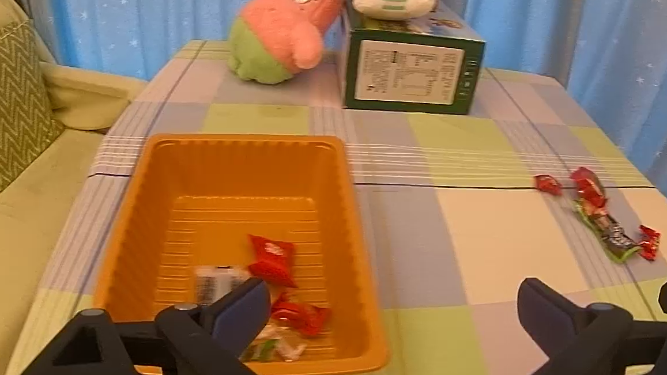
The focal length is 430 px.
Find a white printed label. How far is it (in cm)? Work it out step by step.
Location: (404, 73)
Edges: (358, 69), (458, 78)
Apparent size = √((458 - 358)² + (78 - 69)²) = 100 px
Real size ≈ 15.4 cm
Distance from the camera = focal length · real size / apparent size = 430 · 15.4 / 100 = 66.2 cm
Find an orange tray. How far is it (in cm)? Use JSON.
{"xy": [199, 192], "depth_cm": 44.1}
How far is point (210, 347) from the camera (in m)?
0.076
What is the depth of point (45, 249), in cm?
69.5
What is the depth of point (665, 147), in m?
1.059
